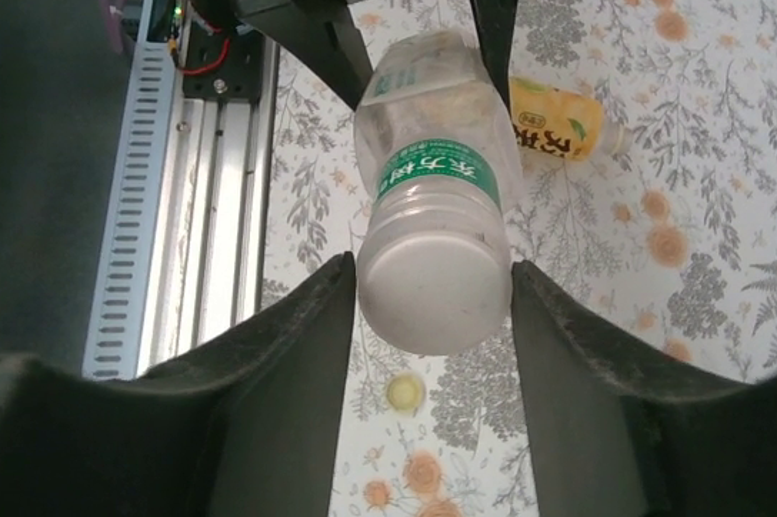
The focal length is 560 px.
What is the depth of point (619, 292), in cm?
52.4
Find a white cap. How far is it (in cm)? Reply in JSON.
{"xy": [433, 287], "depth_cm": 13.8}
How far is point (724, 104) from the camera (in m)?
0.61
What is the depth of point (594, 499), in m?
0.07
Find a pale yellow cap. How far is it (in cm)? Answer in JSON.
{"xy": [403, 393], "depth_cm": 46.8}
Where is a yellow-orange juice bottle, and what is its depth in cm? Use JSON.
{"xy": [554, 126], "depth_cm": 50.8}
